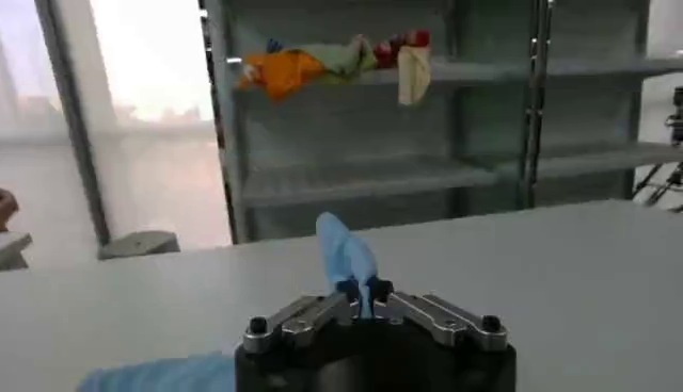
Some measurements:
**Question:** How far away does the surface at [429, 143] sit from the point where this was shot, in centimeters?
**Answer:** about 155.9 centimeters

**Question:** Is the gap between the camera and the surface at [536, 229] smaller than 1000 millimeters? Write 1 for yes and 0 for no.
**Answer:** 1

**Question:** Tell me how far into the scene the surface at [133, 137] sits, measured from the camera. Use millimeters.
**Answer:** about 1554 millimeters

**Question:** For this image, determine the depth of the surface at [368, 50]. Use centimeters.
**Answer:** about 105.3 centimeters

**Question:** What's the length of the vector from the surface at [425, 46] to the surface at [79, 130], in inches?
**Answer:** about 57.7 inches

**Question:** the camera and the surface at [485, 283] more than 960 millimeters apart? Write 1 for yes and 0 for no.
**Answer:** 0

